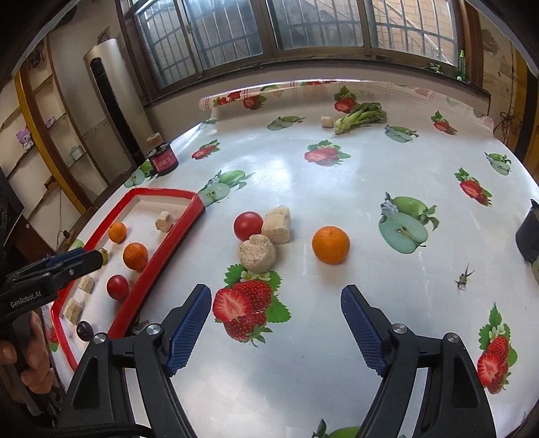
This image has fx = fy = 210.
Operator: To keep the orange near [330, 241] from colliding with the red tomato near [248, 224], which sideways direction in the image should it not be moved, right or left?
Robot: left
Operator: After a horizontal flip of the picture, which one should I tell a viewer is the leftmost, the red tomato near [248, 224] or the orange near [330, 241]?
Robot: the orange
